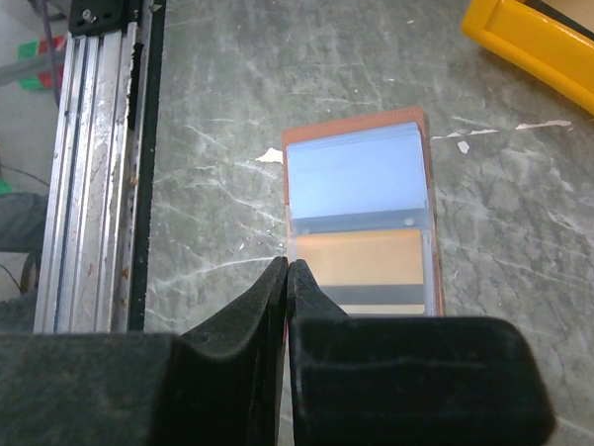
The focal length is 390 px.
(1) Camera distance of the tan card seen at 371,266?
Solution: ~25.7 cm
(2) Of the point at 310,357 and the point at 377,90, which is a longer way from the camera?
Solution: the point at 377,90
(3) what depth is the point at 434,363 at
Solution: ~3.2 cm
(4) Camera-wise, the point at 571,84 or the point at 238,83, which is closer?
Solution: the point at 571,84
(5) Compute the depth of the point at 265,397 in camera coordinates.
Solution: ~6.6 cm
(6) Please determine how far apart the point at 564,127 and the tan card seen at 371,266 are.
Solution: ~15.0 cm
